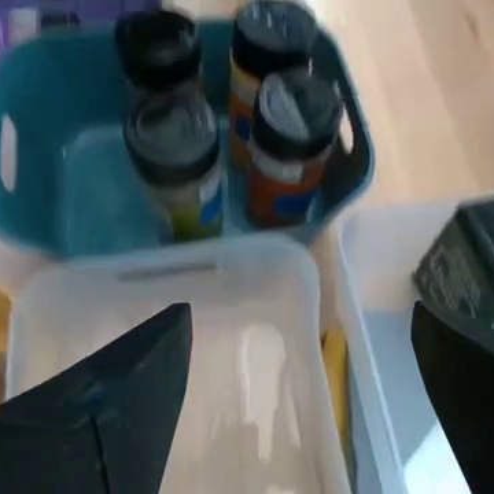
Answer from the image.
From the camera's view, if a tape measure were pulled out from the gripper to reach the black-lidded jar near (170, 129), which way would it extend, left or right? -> Left.
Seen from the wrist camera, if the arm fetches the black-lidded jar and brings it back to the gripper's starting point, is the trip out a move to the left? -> Yes.
